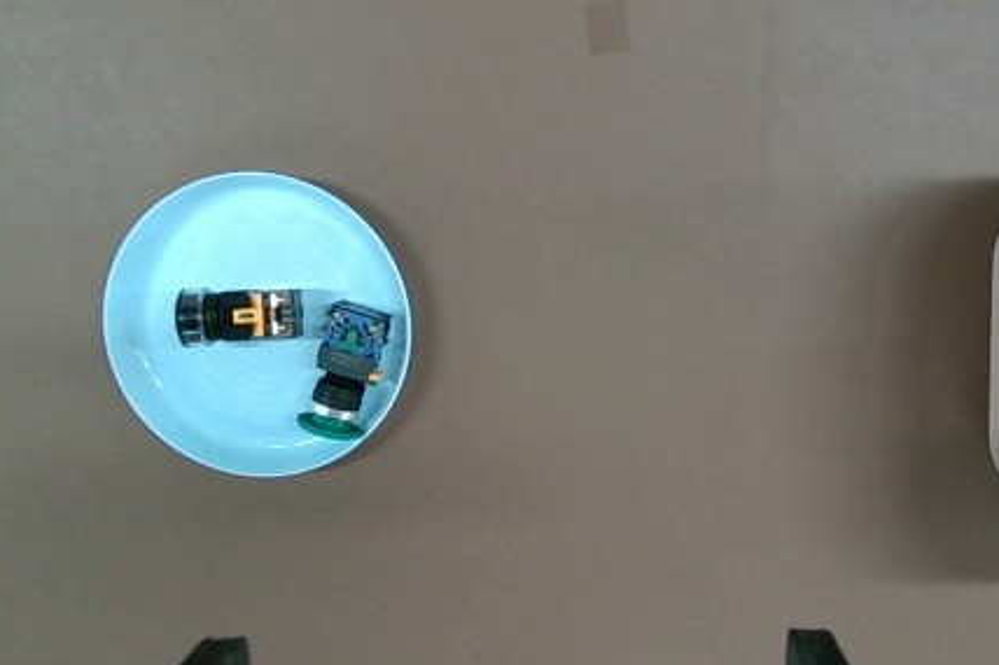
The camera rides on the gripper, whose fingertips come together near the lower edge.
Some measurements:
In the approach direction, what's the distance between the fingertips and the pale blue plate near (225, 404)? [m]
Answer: 0.395 m
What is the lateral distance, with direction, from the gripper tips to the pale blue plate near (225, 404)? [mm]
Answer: 212 mm to the left
